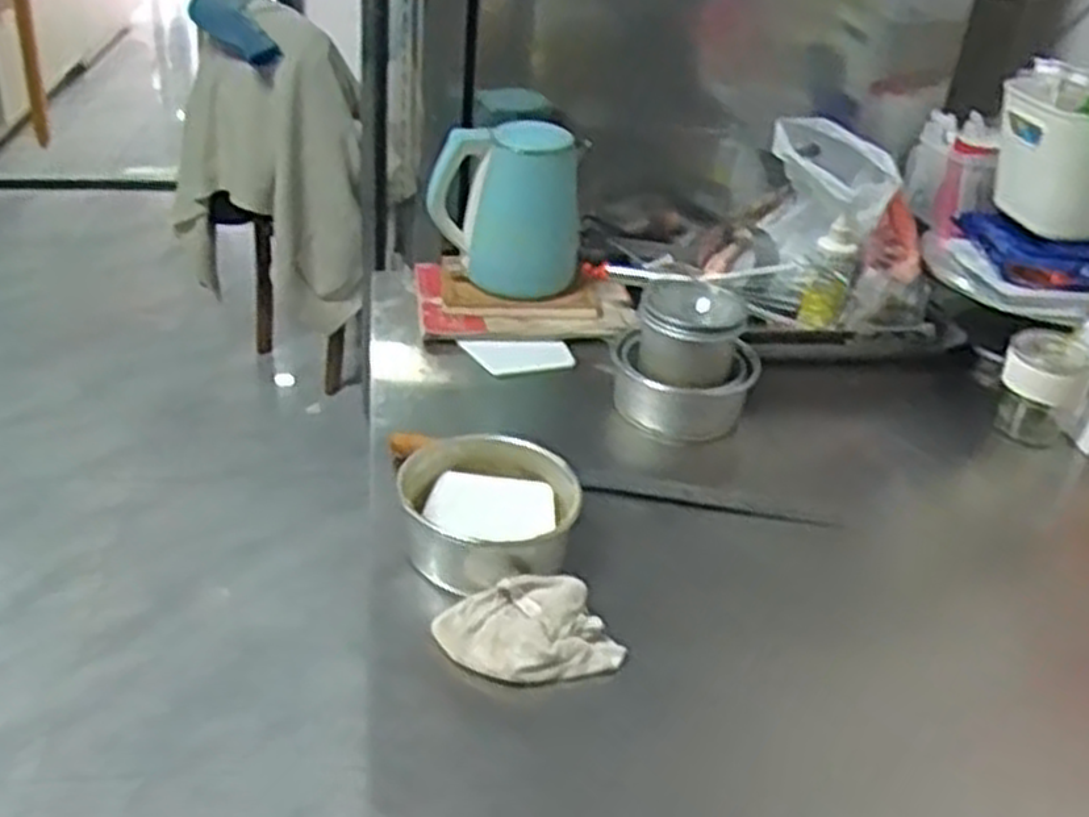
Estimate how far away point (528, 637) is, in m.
0.842
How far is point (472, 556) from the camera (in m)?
0.936
